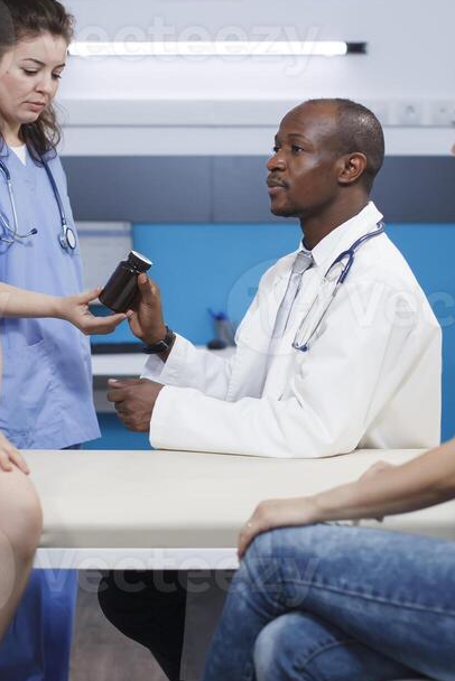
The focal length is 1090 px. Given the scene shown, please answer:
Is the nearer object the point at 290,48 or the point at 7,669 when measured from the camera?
the point at 7,669

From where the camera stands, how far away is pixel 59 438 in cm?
197

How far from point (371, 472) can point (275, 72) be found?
109 inches

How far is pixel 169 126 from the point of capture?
3838 millimetres

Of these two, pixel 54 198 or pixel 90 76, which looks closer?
pixel 54 198

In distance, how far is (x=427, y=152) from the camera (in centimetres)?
389

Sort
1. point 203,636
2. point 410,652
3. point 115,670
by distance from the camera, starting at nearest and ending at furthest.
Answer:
1. point 410,652
2. point 203,636
3. point 115,670

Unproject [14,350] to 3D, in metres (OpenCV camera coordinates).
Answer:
(-0.38, 0.02, 1.90)

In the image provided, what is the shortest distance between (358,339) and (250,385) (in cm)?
37

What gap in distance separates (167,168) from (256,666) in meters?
2.79

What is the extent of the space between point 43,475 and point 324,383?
43 centimetres

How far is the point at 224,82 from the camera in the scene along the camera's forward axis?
3831 mm

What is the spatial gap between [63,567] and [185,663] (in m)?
0.58

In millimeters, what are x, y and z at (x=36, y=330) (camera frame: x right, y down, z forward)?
(-344, -17, 1943)

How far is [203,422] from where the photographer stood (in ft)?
5.44

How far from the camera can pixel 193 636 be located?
181cm

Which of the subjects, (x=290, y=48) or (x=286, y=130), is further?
(x=290, y=48)

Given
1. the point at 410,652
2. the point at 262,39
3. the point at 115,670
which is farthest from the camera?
the point at 262,39

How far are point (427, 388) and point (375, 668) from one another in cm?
58

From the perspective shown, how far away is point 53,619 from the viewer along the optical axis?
2062mm

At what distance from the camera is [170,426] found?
65.3 inches

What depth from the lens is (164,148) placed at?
3856 mm

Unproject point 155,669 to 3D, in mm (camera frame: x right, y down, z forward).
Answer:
(-174, 791, 2623)
